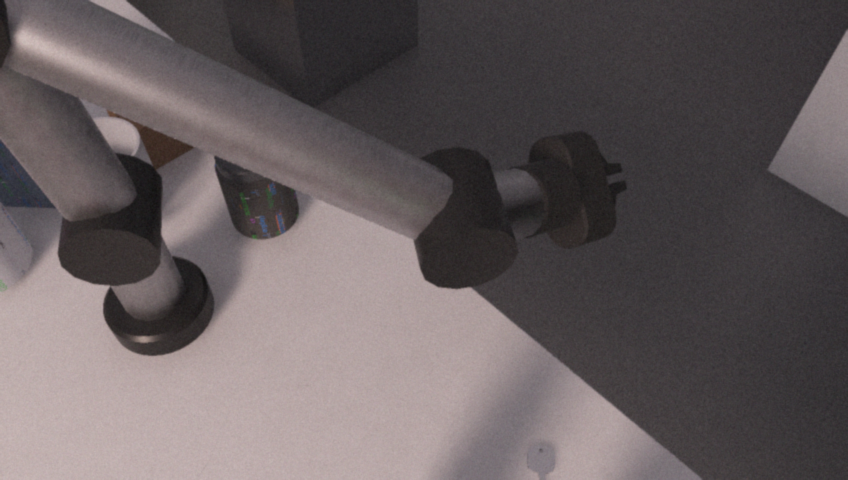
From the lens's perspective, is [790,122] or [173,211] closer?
[173,211]

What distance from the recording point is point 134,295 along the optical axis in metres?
0.648

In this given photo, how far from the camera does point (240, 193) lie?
72.0cm

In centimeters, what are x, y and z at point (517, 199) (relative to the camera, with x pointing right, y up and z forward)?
(7.5, 3.3, 57.1)

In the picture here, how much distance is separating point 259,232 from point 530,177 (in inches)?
12.75

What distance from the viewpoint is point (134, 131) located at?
2.473ft

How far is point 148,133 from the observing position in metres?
0.809

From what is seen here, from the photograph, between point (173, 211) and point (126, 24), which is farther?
point (173, 211)

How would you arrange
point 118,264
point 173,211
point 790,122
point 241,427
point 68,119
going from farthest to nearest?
1. point 790,122
2. point 173,211
3. point 241,427
4. point 118,264
5. point 68,119

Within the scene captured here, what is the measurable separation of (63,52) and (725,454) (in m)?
1.338

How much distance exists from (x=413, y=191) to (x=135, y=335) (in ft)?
1.087

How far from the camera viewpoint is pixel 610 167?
2.238 feet

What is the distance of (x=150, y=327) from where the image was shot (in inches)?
26.73

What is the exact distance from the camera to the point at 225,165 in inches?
27.81

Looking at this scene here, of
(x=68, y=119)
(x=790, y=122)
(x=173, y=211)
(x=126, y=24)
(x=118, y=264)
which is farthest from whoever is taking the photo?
(x=790, y=122)

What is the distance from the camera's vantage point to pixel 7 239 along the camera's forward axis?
71.7 centimetres

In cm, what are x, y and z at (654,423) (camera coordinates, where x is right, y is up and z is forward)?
(45.5, -36.2, 140.3)

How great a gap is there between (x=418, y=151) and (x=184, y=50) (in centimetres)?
139.6

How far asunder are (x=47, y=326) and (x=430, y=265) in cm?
43.1

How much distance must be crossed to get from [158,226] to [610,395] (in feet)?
3.552

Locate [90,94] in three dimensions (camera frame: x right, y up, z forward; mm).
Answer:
(-210, 92, 447)

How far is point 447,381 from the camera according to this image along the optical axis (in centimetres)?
68.5

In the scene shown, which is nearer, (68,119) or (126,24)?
(126,24)
